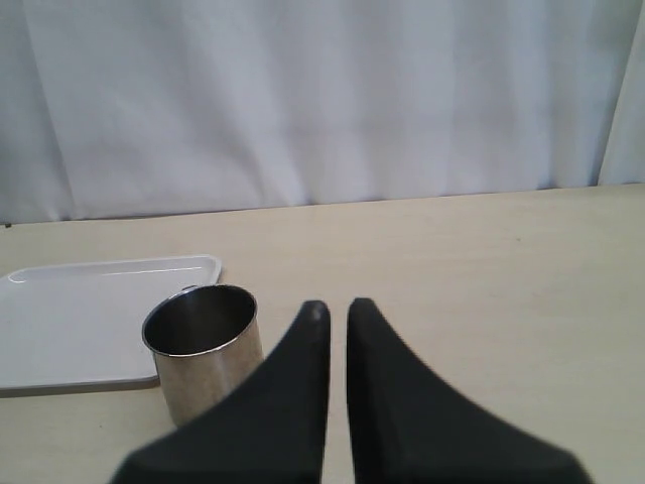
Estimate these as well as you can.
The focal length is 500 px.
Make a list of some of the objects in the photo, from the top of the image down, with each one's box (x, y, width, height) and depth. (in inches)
- white curtain: [0, 0, 645, 222]; 26.4 in
- white tray: [0, 255, 222, 141]; 19.7 in
- stainless steel cup: [142, 285, 121, 141]; 16.2 in

